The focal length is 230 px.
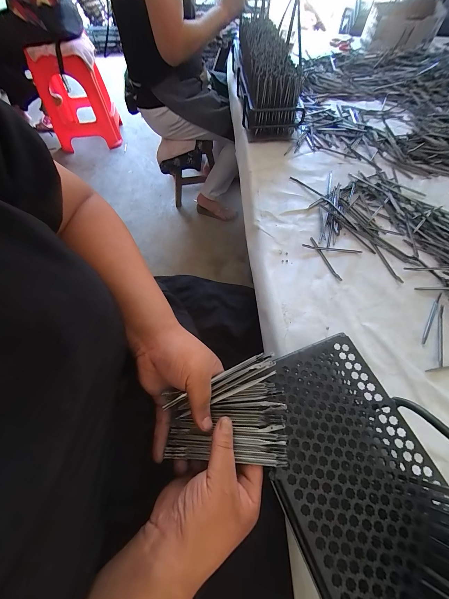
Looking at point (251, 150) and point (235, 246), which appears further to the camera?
point (235, 246)

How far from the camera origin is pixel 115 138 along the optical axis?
142.6 cm

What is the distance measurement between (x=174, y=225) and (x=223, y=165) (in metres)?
0.371

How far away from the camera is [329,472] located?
0.224m

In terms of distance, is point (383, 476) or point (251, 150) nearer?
point (383, 476)

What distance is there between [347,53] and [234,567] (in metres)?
1.550

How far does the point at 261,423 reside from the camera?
9.35 inches

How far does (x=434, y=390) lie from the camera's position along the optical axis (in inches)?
13.73

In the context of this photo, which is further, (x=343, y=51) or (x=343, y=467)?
(x=343, y=51)

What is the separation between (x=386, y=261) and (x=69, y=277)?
532 millimetres

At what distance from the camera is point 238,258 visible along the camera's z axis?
1.108 metres

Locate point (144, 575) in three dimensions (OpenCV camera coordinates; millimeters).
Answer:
(-57, 197, 169)

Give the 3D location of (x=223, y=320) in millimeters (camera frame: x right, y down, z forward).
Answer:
(-2, 42, 478)

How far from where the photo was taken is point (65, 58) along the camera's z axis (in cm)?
111.6

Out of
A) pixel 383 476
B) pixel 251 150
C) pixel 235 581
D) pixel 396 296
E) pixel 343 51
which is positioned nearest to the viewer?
pixel 383 476

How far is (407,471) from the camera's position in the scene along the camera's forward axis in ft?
0.749

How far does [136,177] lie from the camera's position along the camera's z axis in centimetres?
136.6

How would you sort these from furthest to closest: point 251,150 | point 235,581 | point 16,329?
point 251,150
point 235,581
point 16,329

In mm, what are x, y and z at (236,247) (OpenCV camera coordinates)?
(58, -242, 1093)

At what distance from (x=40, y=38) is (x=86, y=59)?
0.603 ft

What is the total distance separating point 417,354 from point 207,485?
14.77 inches

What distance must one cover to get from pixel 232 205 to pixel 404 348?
98.7 centimetres

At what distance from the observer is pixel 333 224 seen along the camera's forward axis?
0.518 meters
